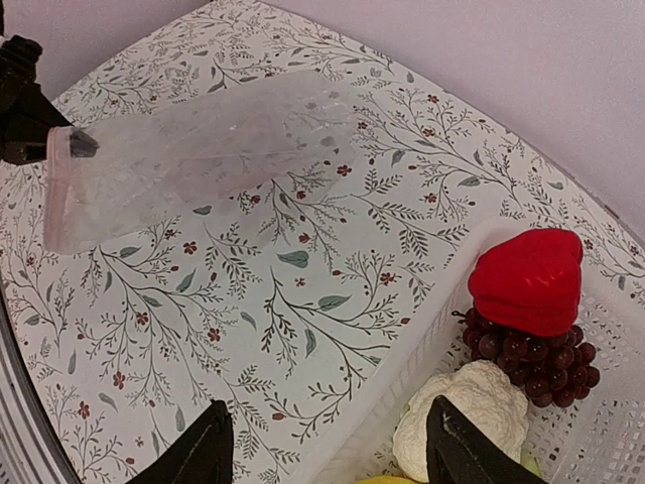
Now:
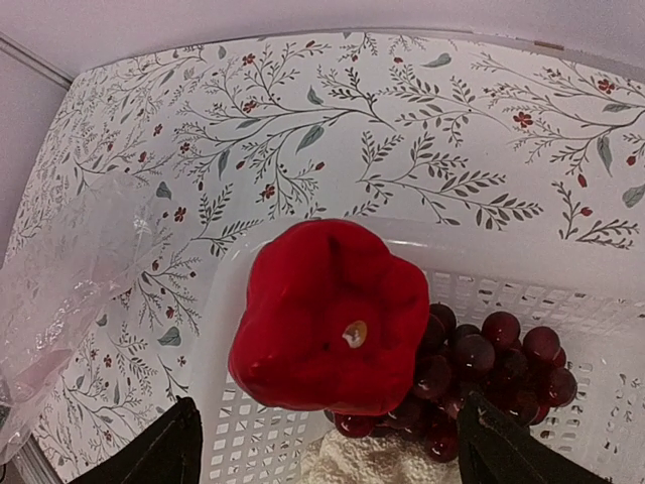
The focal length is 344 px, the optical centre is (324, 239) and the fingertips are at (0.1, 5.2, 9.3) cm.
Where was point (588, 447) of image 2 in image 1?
[570, 448]
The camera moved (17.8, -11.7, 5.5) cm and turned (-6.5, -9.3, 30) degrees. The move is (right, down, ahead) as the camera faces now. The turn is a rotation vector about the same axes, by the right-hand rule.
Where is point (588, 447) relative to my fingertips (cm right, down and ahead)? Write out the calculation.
Same point in image 1: (570, 448)
Lens distortion: too large to triangulate
Depth ≈ 14.9 cm
Right of the camera ≈ 17.2 cm
Down from the camera ≈ 13.5 cm
From the fingertips = (right, down, depth) − fingertips = (17.2, 13.5, 14.9) − (0.1, 5.2, 9.3) = (17.1, 8.3, 5.6) cm
Between the fingers? no
